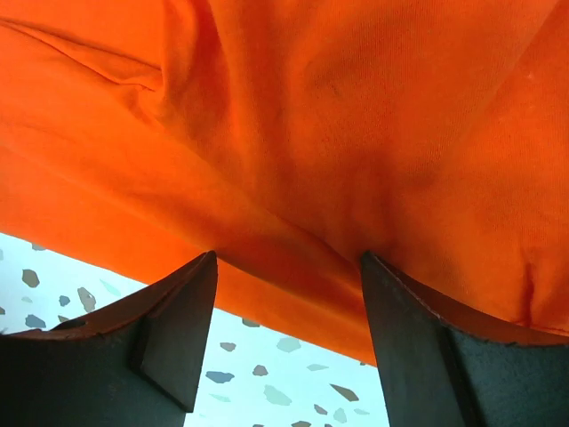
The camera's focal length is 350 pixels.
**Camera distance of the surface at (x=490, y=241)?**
The surface at (x=490, y=241) has a depth from the camera of 129 millimeters.

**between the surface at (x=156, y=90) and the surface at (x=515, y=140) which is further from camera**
Of the pair the surface at (x=156, y=90) and the surface at (x=515, y=140), the one farther out is the surface at (x=156, y=90).

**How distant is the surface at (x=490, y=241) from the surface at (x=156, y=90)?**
The surface at (x=156, y=90) and the surface at (x=490, y=241) sit about 139 millimeters from each other.

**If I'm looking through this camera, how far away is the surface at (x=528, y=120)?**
The z-distance from the camera to the surface at (x=528, y=120) is 111 millimeters.

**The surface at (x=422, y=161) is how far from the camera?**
The camera sees the surface at (x=422, y=161) at a depth of 123 millimeters.

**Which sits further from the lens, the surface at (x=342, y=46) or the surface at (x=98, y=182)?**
Given the surface at (x=98, y=182) and the surface at (x=342, y=46), the farther one from the lens is the surface at (x=98, y=182).

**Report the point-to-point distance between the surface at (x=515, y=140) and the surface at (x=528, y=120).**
Between the surface at (x=515, y=140) and the surface at (x=528, y=120), the distance is 7 millimeters.

